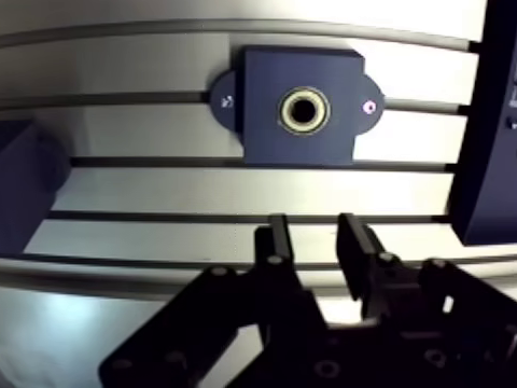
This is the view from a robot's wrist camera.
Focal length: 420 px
how long is the dark blue housing
Answer in a sentence.
Taking its longest dimension, the dark blue housing measures about 120 millimeters.
Please give distance of the table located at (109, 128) from the dark blue housing located at (270, 134). Answer in a sentence.
Going straight from the table to the dark blue housing covers 118 millimeters.
How far does the table lie from the point of view of this shot? Answer in a sentence.
The scene depth at the table is 289 millimeters.
